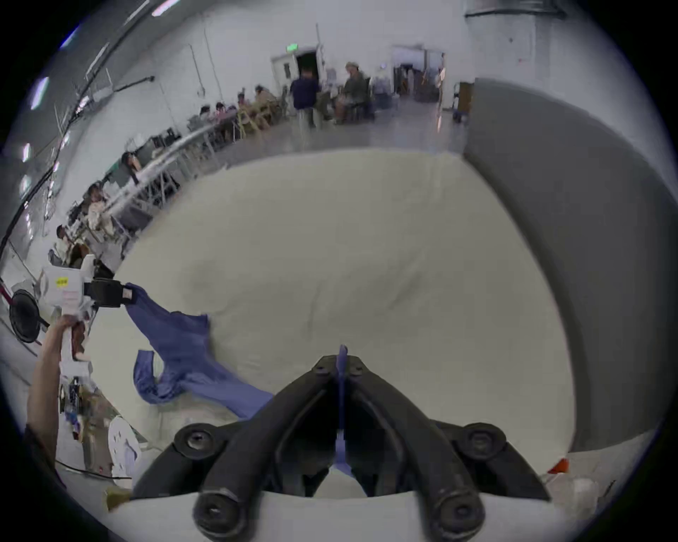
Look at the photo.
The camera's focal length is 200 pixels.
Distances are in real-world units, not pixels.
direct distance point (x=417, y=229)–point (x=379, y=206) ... 16.4 centimetres.
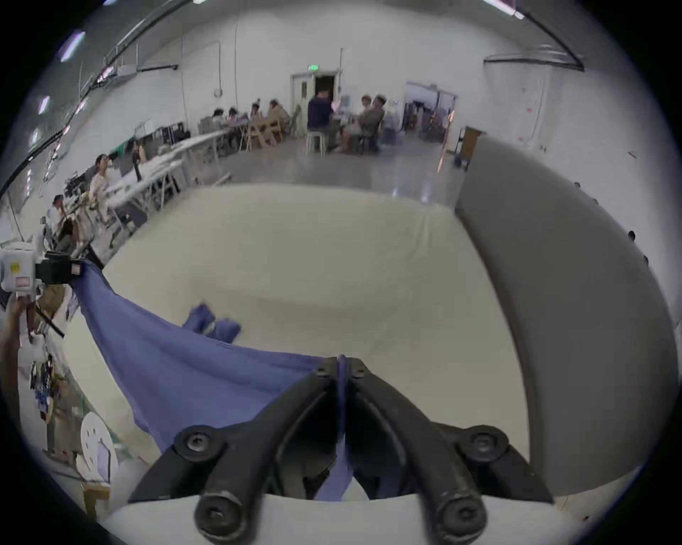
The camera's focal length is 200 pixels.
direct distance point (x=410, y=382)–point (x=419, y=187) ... 288.6 centimetres.
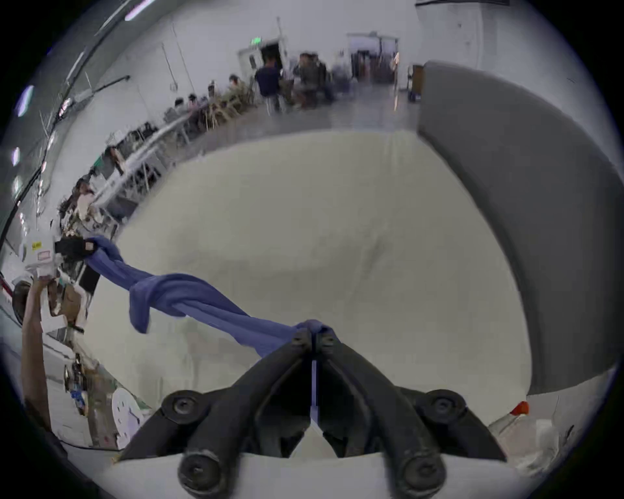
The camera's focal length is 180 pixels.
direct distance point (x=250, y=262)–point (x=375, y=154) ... 80.7 centimetres.
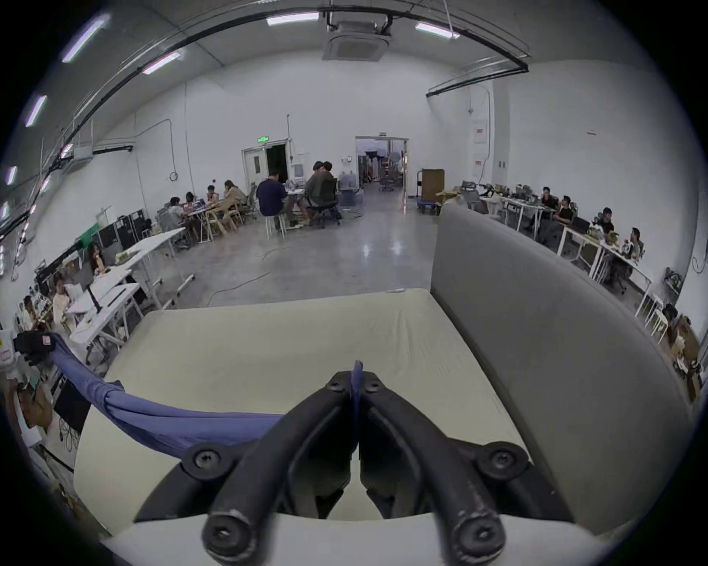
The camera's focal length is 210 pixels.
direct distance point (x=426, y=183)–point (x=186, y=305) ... 521.1 centimetres.
